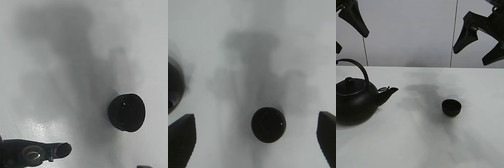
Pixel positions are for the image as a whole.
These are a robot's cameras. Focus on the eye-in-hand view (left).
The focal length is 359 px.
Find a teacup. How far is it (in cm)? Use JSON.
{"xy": [127, 113], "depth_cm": 37.0}
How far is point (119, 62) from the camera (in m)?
0.39
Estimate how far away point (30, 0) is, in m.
0.35
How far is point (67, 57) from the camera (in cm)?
36.6
